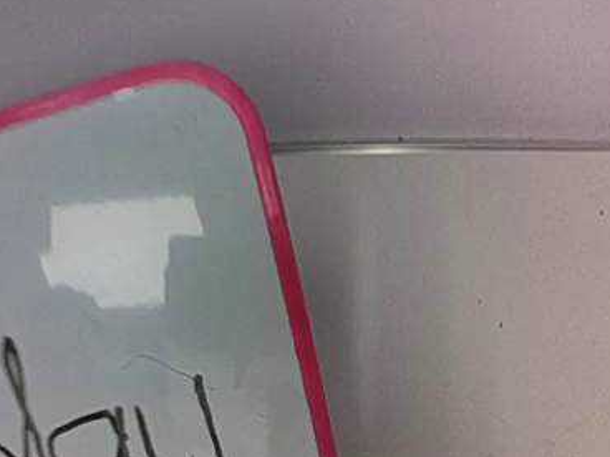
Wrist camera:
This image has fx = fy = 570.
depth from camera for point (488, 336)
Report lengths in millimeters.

374 mm.

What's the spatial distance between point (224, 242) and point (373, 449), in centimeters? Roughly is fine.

23 cm.

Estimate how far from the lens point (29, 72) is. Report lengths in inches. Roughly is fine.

20 in.

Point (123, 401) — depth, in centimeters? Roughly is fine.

16 cm.

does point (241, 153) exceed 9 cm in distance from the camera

Yes.

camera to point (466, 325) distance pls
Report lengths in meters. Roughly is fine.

0.38 m.

